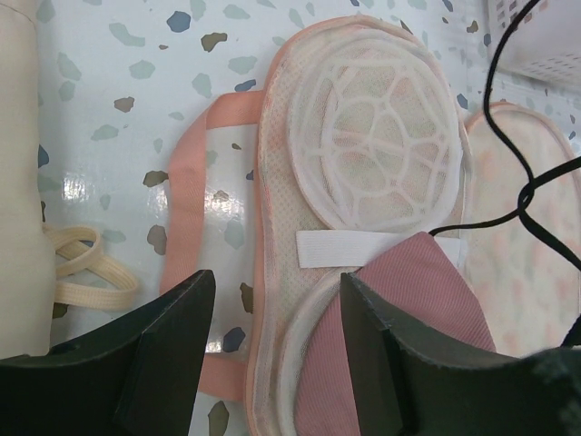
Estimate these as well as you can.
Query: Depth of the spot at pixel (339, 162) from the viewer?
Result: The distance between the camera and the spot at pixel (339, 162) comes out to 25.1 cm.
Query: Please tell me the depth of the spot at pixel (547, 99) as seen from the camera.
Result: The spot at pixel (547, 99) appears at a camera distance of 37.6 cm.
Query: Looking at this photo, what's the depth of the spot at pixel (252, 90)?
Result: The spot at pixel (252, 90) lies at roughly 23.1 cm from the camera.
Query: Which one is less deep in the scene, the spot at pixel (202, 55) or the spot at pixel (148, 422)?
Result: Weighing the spot at pixel (202, 55) against the spot at pixel (148, 422) for camera distance, the nearer is the spot at pixel (148, 422).
Query: Which is nearer to us in this shot, the spot at pixel (106, 367) or the spot at pixel (251, 38)?
Result: Between the spot at pixel (106, 367) and the spot at pixel (251, 38), the one more in the foreground is the spot at pixel (106, 367).
Query: how far apart the spot at pixel (547, 99) and the spot at pixel (202, 55)
Result: The spot at pixel (547, 99) and the spot at pixel (202, 55) are 36.5 cm apart.
